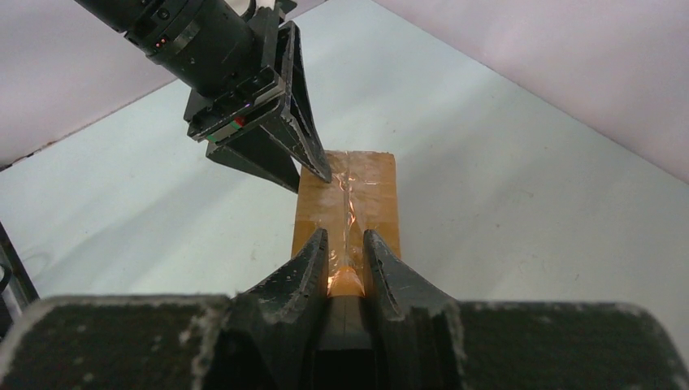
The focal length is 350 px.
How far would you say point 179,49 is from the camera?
0.199 metres

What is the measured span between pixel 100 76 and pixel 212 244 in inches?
14.30

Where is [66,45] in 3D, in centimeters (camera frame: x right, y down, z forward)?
(-40.5, -21.5, 49.7)

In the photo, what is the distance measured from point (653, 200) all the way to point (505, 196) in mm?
203

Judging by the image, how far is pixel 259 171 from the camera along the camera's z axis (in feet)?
0.862

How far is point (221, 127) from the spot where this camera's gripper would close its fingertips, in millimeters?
126

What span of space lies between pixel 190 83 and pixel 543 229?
0.431 metres

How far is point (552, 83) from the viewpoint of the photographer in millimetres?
554

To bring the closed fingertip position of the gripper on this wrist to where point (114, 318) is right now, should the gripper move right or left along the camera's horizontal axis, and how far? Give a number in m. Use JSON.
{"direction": "left", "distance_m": 0.022}

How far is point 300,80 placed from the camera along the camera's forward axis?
0.264m

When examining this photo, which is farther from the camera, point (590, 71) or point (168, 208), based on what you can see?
point (590, 71)

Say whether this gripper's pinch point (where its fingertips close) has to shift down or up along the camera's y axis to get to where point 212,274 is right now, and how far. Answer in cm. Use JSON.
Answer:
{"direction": "down", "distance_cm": 7.4}

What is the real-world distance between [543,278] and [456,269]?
0.341 feet

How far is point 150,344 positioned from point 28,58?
25.42 inches

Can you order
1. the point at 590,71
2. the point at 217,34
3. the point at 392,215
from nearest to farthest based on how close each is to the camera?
the point at 217,34 → the point at 392,215 → the point at 590,71

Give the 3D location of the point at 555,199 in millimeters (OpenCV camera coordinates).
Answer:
(279, 5, 467)

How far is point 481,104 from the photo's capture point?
560 millimetres

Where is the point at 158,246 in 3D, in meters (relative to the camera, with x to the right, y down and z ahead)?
(-0.232, 0.063, 0.426)

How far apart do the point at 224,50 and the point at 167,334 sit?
21.2 centimetres

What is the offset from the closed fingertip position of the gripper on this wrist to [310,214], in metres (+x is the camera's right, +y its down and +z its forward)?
(-0.027, -0.004, 0.113)

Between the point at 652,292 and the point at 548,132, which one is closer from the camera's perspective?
the point at 652,292

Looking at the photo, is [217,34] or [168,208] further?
[168,208]

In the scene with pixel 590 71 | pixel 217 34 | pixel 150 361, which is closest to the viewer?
pixel 150 361

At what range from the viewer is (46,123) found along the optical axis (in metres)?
0.544

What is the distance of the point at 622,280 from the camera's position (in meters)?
0.411

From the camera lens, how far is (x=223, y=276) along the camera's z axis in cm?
40.8

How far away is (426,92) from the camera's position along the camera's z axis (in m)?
0.572
